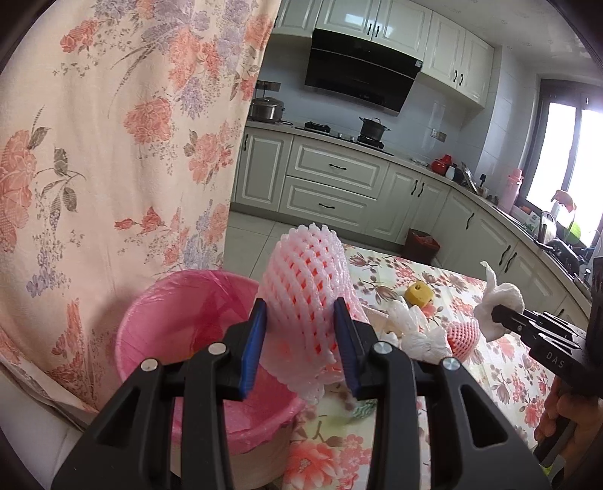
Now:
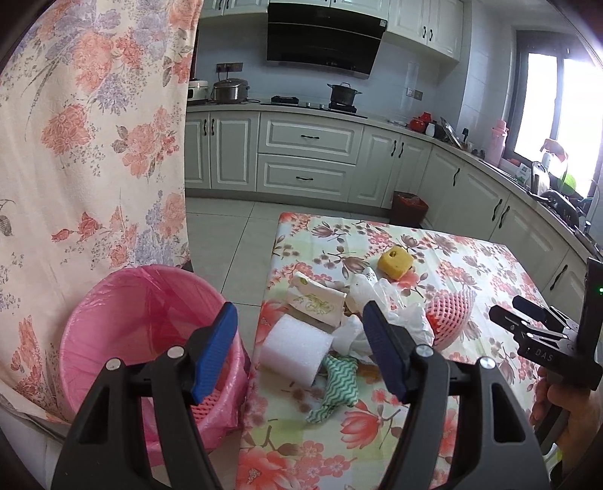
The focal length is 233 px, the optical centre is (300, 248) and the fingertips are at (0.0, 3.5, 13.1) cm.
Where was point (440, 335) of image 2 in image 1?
[455, 354]
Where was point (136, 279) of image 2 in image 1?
[203, 281]
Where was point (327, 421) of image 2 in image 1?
[367, 417]
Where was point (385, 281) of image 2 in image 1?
[417, 308]
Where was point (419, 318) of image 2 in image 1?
[442, 338]
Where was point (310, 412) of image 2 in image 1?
[355, 409]
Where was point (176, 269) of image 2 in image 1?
[243, 277]
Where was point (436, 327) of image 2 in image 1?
[452, 347]
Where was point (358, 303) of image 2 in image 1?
[397, 325]
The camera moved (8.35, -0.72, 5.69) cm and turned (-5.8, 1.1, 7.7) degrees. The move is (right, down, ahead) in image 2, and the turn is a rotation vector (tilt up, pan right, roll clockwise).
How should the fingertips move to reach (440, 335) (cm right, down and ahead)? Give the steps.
Match in image 1: (455, 354)
Lens distortion: too large to triangulate
Estimated depth ≈ 26.5 cm
Right of the camera ≈ 19.6 cm
Down from the camera ≈ 12.1 cm
From the fingertips = (right, down, depth) − fingertips = (19.6, 12.1, 26.5) − (0.0, 3.5, 13.1) = (19.6, 8.6, 13.4) cm
Would the fingertips close on that exact spot? no
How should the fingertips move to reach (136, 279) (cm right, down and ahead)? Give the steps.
Match in image 1: (203, 281)
Lens distortion: too large to triangulate
Estimated depth ≈ 25.7 cm
Right of the camera ≈ -22.2 cm
Down from the camera ≈ 4.3 cm
From the fingertips = (right, down, depth) − fingertips = (-22.2, 4.3, 25.7) − (0.0, 3.5, 13.1) = (-22.2, 0.8, 12.6) cm
Would the fingertips close on that exact spot? no
